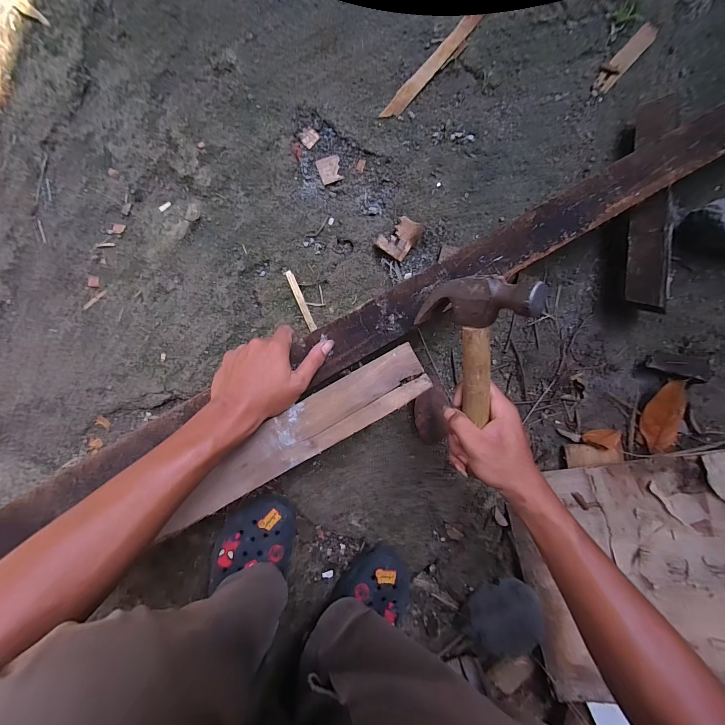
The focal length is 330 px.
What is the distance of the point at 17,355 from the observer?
457mm

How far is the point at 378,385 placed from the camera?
0.391 metres

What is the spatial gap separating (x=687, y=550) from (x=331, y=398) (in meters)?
0.548

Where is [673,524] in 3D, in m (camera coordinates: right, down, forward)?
(0.443, 0.231, 0.466)

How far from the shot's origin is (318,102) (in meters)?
0.487

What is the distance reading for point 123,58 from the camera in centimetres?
45.7

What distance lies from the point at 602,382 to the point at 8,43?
0.993m

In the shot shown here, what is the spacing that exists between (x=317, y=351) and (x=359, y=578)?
0.348 metres

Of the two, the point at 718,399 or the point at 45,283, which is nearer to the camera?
the point at 45,283

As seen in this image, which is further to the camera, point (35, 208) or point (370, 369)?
point (35, 208)

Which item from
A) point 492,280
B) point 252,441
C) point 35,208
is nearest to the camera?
point 492,280

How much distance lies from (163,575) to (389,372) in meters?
0.447

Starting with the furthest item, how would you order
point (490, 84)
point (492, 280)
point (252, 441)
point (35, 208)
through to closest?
point (490, 84) → point (35, 208) → point (252, 441) → point (492, 280)

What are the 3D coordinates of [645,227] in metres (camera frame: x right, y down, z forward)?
(0.402, -0.191, 0.465)

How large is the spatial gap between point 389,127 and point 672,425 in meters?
0.655

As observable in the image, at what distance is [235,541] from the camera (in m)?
0.458

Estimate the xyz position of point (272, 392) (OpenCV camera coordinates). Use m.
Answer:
(-0.097, 0.032, 0.354)

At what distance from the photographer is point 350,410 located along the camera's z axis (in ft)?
1.268

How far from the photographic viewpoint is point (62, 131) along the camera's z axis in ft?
1.481

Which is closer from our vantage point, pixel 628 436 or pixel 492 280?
pixel 492 280

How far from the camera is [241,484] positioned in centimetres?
38.5

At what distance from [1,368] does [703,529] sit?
3.310 feet

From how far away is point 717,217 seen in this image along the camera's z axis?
466 mm
